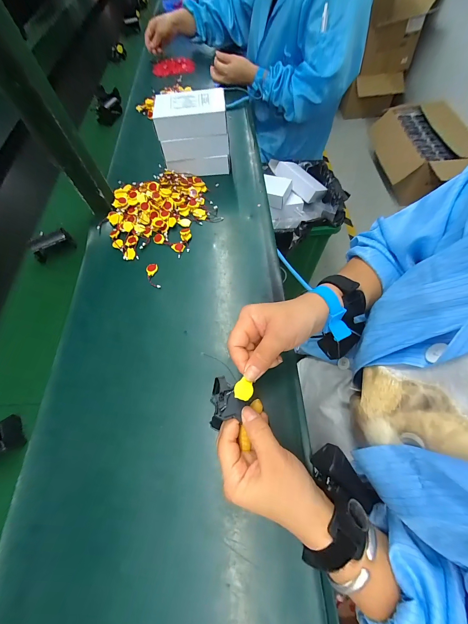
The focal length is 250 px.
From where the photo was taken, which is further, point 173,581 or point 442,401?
point 173,581

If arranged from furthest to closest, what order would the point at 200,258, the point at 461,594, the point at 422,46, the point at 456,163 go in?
1. the point at 422,46
2. the point at 456,163
3. the point at 200,258
4. the point at 461,594

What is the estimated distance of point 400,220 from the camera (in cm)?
33.1

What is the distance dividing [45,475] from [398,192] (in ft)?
5.750

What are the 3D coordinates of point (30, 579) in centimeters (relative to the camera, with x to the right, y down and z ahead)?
(-21.6, 28.5, 26.9)

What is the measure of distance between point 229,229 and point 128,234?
7.73 inches

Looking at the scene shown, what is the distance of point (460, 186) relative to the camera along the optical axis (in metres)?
0.257

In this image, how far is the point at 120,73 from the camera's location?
1.054 m

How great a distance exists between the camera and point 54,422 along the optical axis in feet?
1.090

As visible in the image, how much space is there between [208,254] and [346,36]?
66.1 cm

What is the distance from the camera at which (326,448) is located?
0.936 feet

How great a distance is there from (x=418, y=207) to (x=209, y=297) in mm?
315

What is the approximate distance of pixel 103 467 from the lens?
0.311 metres

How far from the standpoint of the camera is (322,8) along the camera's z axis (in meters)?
0.606

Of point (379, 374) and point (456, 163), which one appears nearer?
point (379, 374)

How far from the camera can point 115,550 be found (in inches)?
10.98

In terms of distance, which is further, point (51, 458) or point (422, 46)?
point (422, 46)

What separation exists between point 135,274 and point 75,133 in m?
0.248

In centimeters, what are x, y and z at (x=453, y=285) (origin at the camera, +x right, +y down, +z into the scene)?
(18.6, -2.3, 21.5)

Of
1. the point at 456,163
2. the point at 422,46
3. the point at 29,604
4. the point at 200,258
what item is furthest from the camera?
the point at 422,46

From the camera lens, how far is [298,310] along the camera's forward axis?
0.930 feet

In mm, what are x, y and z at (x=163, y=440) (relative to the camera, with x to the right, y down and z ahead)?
(-92, 166, 328)

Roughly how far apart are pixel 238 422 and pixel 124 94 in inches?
57.84
